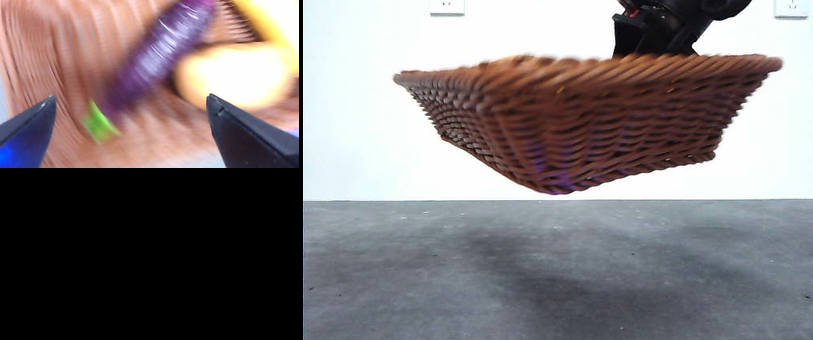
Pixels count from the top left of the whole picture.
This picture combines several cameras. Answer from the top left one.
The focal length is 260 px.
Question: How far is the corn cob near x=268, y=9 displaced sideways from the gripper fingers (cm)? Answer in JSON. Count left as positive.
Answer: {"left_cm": -14.3}

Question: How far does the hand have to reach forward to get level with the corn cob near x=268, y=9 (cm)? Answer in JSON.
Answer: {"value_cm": 15.8}

